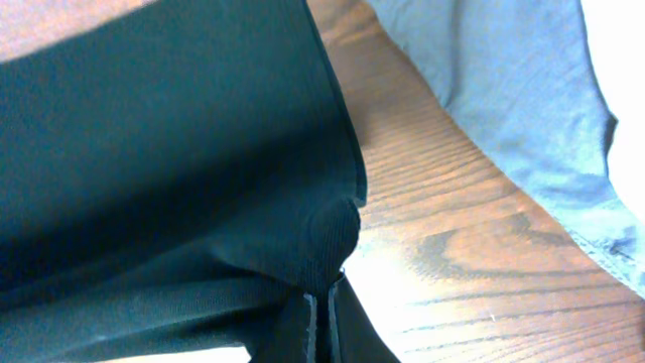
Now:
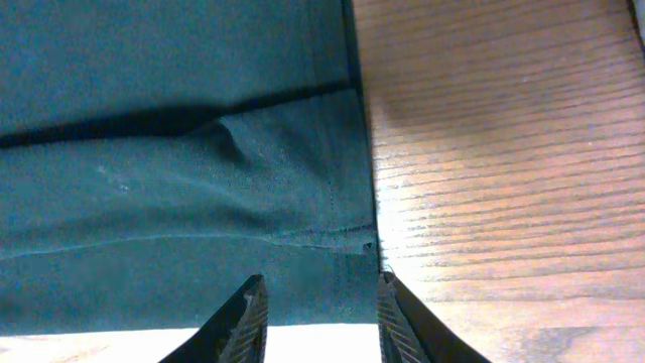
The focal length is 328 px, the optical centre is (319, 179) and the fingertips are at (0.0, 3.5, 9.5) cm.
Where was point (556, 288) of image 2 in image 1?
[426, 208]
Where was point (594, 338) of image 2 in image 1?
[457, 237]
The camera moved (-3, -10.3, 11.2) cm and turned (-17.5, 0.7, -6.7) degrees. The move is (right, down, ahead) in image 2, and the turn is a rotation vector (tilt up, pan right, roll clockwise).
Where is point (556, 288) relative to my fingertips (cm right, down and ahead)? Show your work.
In image 1: (426, 208)
Lens distortion: small
With the camera's turn undone = (426, 208) rotated by (17.5, -0.7, 6.7) degrees = (425, 119)
Disparity in y = 119 - 288 = -169 px
Pixels from centre = 119 - 179 = -60 px
Depth = (focal length × move down - pixels from centre × move ahead) / disparity = (328 × (-10.3) - (-60) × 11.2) / (-169) = (-3378.4 - (-672)) / (-169) = -2706.4 / (-169) = 16.0 cm
Right of the camera ≈ 11.7 cm
Down from the camera ≈ 5.4 cm
From the fingertips = (right, down, depth) - fingertips = (11.7, 5.4, 16.0) - (0.0, 3.5, 9.5) = (11.7, 1.9, 6.5) cm
Is that point where the fingertips would close? no
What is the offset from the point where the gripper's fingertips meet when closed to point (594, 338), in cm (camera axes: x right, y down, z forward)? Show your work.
In image 1: (457, 237)
Lens distortion: small
With the camera's turn undone = (457, 237) rotated by (17.5, -0.7, 6.7) degrees = (449, 151)
Disparity in y = 151 - 338 = -187 px
Pixels from centre = 151 - 179 = -28 px
Depth = (focal length × move down - pixels from centre × move ahead) / disparity = (328 × (-10.3) - (-28) × 11.2) / (-187) = (-3378.4 - (-313.6)) / (-187) = -3064.8 / (-187) = 16.4 cm
Right of the camera ≈ 13.9 cm
Down from the camera ≈ 8.0 cm
From the fingertips = (right, down, depth) - fingertips = (13.9, 8.0, 16.4) - (0.0, 3.5, 9.5) = (13.9, 4.5, 6.9) cm
Is that point where the fingertips would close? no
